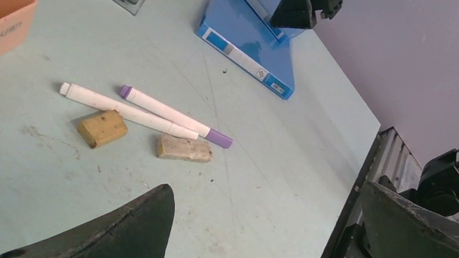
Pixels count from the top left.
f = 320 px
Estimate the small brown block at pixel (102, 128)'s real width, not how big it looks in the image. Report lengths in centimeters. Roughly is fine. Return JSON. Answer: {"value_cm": 3}
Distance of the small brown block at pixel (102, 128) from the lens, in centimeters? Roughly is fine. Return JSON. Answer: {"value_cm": 26}
